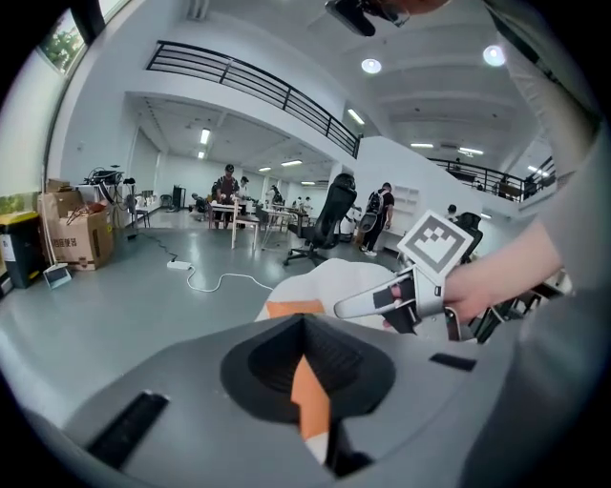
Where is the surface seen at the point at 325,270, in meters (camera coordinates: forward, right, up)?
(0.637, 0.093, -0.119)

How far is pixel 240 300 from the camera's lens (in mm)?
961

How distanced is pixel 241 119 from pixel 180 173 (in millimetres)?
4550

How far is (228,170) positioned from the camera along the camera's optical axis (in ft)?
8.747

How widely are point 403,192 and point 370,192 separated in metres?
1.047

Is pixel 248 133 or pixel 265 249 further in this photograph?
pixel 248 133

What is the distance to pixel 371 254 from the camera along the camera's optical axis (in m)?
3.210

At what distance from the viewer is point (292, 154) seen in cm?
459.3

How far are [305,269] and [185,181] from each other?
23.042 feet

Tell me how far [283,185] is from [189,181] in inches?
174.78

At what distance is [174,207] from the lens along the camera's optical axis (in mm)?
4975

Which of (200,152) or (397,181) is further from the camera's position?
(200,152)

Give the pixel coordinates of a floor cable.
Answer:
[218, 286]

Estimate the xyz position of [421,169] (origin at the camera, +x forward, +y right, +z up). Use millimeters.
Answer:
(3114, 3299, 2116)

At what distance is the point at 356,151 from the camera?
463.3 cm

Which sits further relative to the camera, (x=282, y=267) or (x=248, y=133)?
(x=248, y=133)

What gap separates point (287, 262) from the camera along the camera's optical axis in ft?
5.585

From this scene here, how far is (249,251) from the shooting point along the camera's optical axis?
6.297ft
